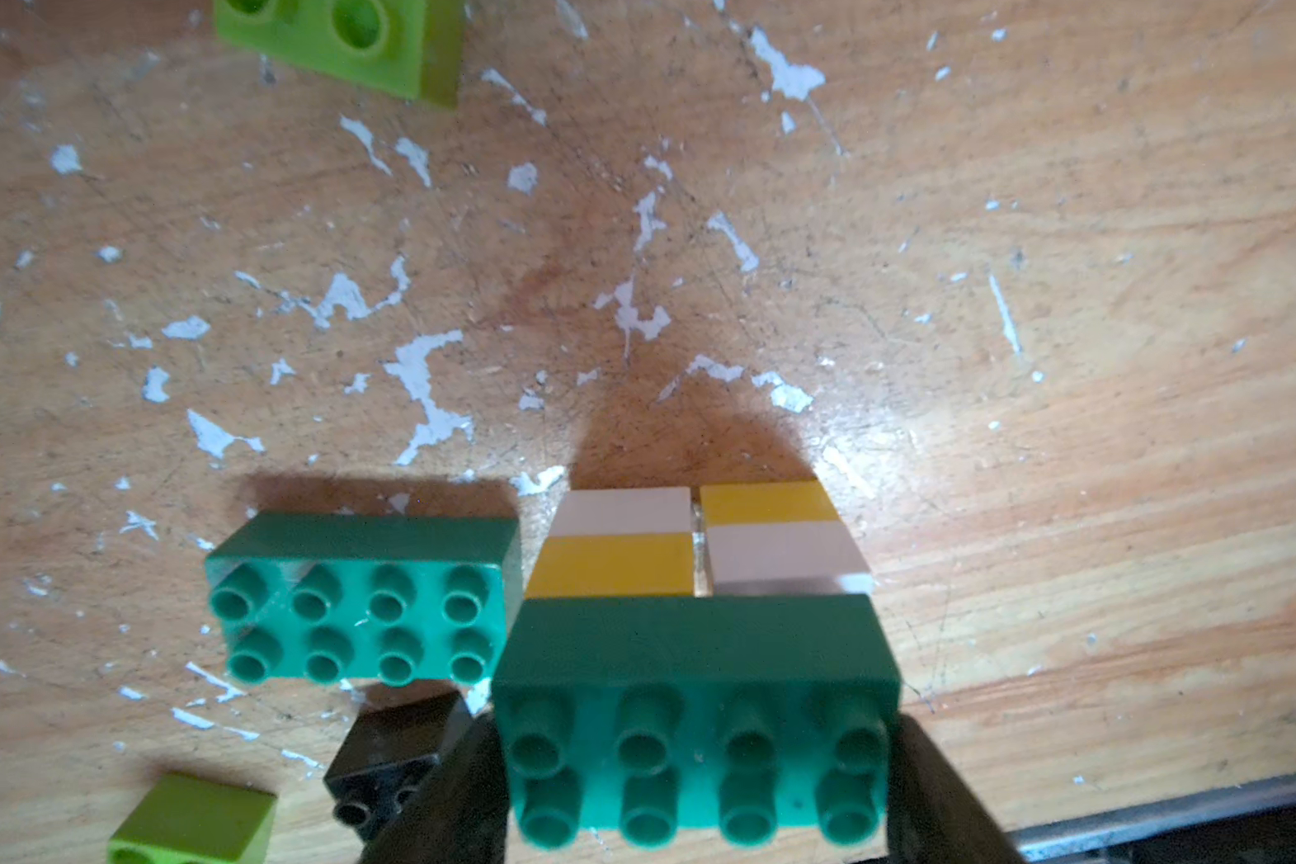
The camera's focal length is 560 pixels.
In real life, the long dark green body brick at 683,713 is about 2.4 in long.
